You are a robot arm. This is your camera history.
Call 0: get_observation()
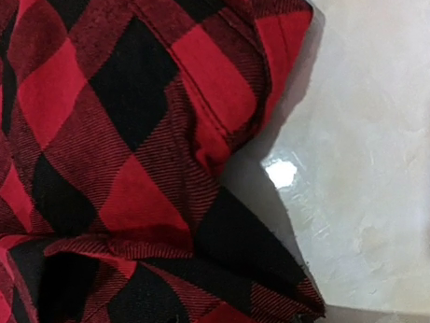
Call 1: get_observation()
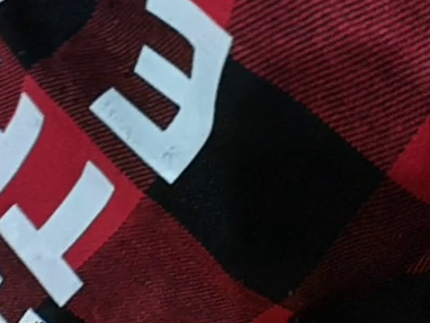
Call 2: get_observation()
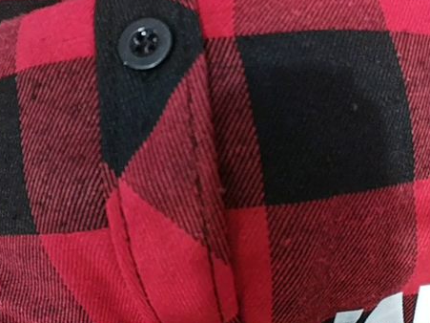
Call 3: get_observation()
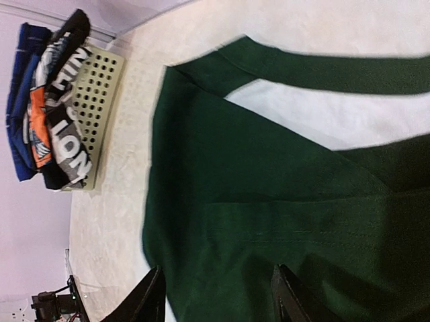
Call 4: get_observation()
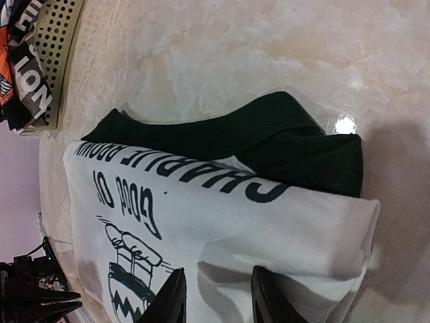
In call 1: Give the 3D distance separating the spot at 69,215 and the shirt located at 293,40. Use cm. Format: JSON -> {"answer_cm": 7}
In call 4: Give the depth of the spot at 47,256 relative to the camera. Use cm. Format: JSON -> {"answer_cm": 51}
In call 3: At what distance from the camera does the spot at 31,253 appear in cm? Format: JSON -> {"answer_cm": 57}
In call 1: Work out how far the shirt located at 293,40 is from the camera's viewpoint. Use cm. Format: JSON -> {"answer_cm": 8}
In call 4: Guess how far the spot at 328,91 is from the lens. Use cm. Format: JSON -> {"answer_cm": 10}
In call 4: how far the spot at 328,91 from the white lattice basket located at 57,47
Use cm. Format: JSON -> {"answer_cm": 45}
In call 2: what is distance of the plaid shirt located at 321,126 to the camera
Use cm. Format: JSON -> {"answer_cm": 8}
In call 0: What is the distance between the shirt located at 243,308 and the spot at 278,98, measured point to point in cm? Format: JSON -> {"answer_cm": 7}
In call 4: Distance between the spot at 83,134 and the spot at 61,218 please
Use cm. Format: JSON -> {"answer_cm": 24}
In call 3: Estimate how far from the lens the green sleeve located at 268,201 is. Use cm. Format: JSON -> {"answer_cm": 12}
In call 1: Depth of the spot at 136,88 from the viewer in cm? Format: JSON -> {"answer_cm": 10}
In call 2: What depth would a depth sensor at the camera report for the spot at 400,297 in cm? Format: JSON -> {"answer_cm": 8}
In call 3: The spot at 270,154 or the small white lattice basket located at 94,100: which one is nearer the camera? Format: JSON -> {"answer": "spot at 270,154"}
